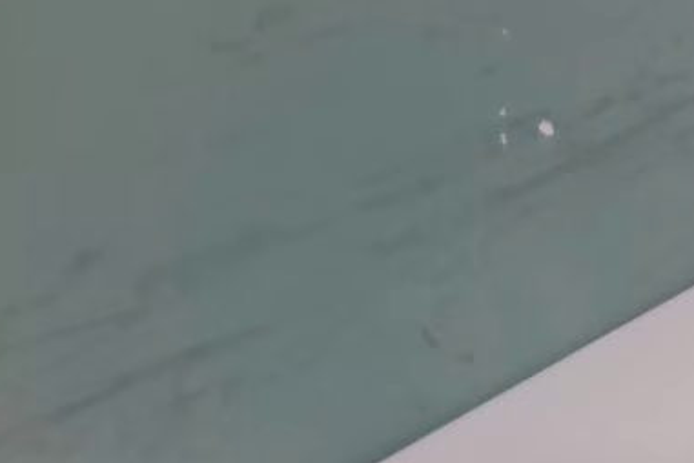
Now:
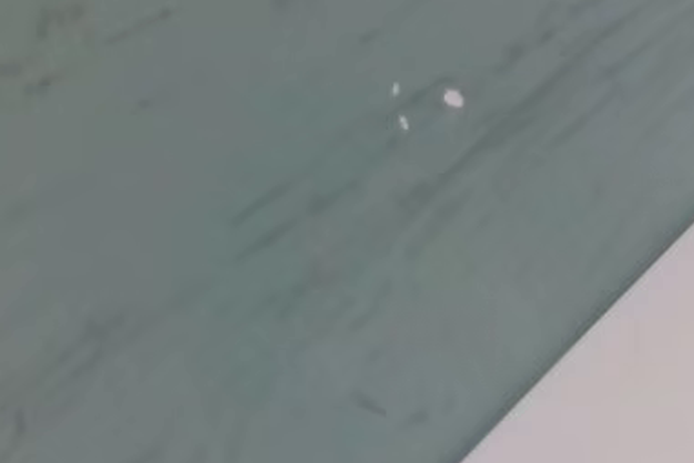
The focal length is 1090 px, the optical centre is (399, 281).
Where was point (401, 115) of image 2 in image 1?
[502, 133]
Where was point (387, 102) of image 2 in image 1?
[493, 121]
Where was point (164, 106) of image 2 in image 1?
[329, 90]
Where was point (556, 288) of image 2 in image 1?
[597, 292]
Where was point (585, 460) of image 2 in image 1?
[572, 415]
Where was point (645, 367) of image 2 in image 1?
[642, 363]
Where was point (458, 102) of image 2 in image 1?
[549, 132]
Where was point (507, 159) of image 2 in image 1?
[579, 183]
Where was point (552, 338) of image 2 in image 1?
[585, 329]
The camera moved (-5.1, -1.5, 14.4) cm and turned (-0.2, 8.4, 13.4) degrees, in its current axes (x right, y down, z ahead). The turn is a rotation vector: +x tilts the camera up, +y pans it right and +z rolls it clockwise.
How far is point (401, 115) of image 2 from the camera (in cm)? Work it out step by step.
Same point in image 1: (502, 133)
Lens distortion: small
Without the rotation = (502, 133) rotated by (0.2, -8.4, -13.4) degrees = (306, 128)
Disparity in x = 306 - 401 = -95 px
Pixels from centre = 306 - 399 = -93 px
Depth = (focal length · move right - pixels from centre · move ahead) / disparity = (1090 · (-5.1) - (-93) · 14.4) / (-95) = (-5559 - (-1339.2)) / (-95) = -4219.8 / (-95) = 44.4 cm
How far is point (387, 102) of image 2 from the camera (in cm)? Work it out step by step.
Same point in image 1: (493, 121)
Lens distortion: small
Without the rotation = (493, 121) rotated by (0.2, -8.4, -13.4) degrees = (294, 118)
Disparity in x = 294 - 387 = -93 px
Pixels from centre = 294 - 399 = -105 px
Depth = (focal length · move right - pixels from centre · move ahead) / disparity = (1090 · (-5.1) - (-105) · 14.4) / (-93) = (-5559 - (-1512)) / (-93) = -4047 / (-93) = 43.5 cm
